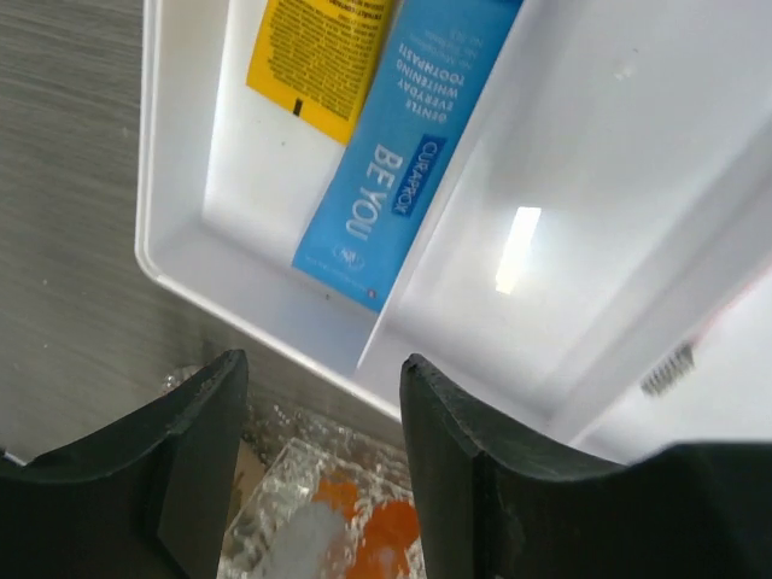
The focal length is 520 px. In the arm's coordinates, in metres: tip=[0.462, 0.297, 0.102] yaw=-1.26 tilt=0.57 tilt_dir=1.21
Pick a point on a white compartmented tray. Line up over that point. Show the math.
White compartmented tray: pixel (658, 129)
Spot straight below the gripper: (397, 265)
Gap right in the picture ≈ 0.073 m
Gap up in the picture ≈ 0.057 m
Picture right, in the arm's axes = (cos(yaw), sin(yaw)) = (cos(-1.26), sin(-1.26)) = (0.306, -0.952)
Picture up, in the arm's axes = (-sin(yaw), cos(yaw)) = (0.952, 0.306)
Move = gap right × picture right + gap up × picture up = 0.073 × (0.306, -0.952) + 0.057 × (0.952, 0.306) = (0.077, -0.052) m
Goal = tip + move = (0.462, 0.297) + (0.077, -0.052) = (0.539, 0.245) m
Length of the move = √(0.077² + (-0.052)²) = 0.093 m
Lined up before moving (within 0.02 m)? 0.093 ≥ 0.02, so no
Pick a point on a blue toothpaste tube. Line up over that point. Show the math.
Blue toothpaste tube: pixel (448, 35)
Spot straight below the gripper: (397, 265)
Gap right in the picture ≈ 0.015 m
Gap up in the picture ≈ 0.081 m
Picture right, in the arm's axes = (cos(yaw), sin(yaw)) = (cos(-1.26), sin(-1.26)) = (0.306, -0.952)
Picture up, in the arm's axes = (-sin(yaw), cos(yaw)) = (0.952, 0.306)
Move = gap right × picture right + gap up × picture up = 0.015 × (0.306, -0.952) + 0.081 × (0.952, 0.306) = (0.082, 0.011) m
Goal = tip + move = (0.462, 0.297) + (0.082, 0.011) = (0.544, 0.308) m
Length of the move = √(0.082² + 0.011²) = 0.083 m
Lined up before moving (within 0.02 m)? 0.083 ≥ 0.02, so no
